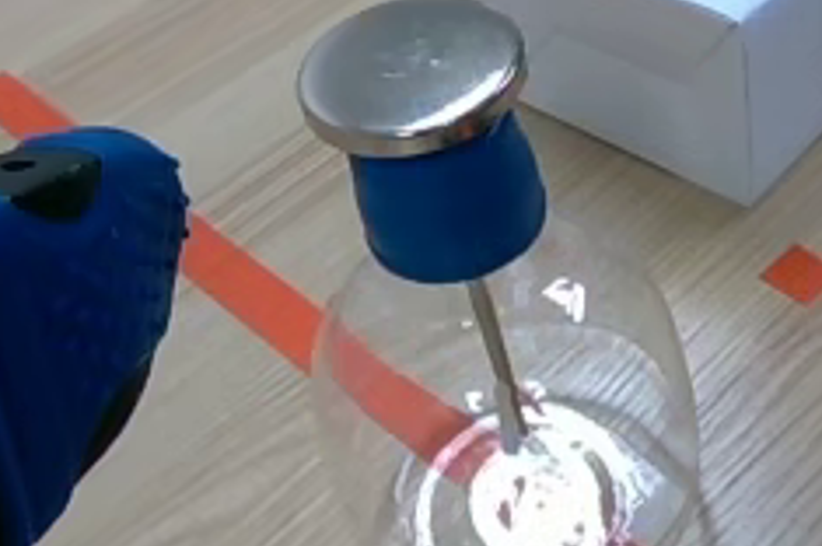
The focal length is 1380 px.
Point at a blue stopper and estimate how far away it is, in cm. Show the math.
Position in the image: (456, 215)
Edges: (364, 230), (541, 185)
Size in pixels = √((541 − 364)² + (230 − 185)²) = 183 px
Physical size ≈ 3.8 cm
Distance = focal length × physical size ÷ size in pixels = 1380 × 3.8 ÷ 183 = 28.7 cm
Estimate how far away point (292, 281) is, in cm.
45.4
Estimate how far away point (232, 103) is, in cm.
52.9
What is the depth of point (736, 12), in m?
0.403
